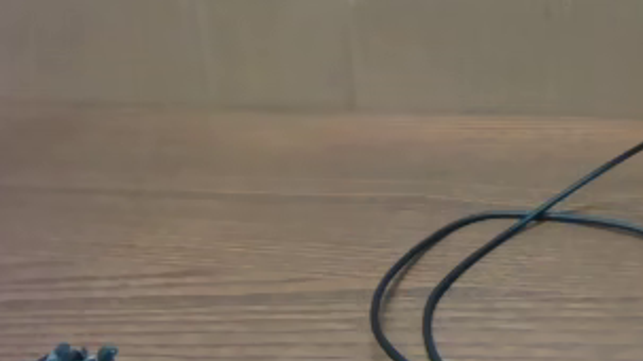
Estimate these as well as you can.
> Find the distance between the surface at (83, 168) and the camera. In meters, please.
About 0.61m
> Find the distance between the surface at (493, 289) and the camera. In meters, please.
About 0.40m
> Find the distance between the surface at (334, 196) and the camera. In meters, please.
About 0.52m
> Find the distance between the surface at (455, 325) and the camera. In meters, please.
About 0.38m
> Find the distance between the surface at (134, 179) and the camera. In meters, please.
About 0.58m
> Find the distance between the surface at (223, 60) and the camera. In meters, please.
About 0.68m
